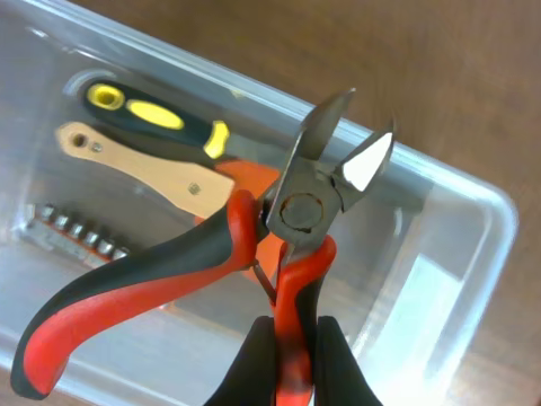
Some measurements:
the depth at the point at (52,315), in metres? 0.092 m
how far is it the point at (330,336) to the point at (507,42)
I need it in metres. 0.278 m
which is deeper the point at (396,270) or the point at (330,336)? the point at (396,270)
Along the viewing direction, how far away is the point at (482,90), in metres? 0.259 m
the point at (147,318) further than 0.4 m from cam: no
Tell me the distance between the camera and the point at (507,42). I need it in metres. 0.254 m
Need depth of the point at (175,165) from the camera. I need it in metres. 0.263 m
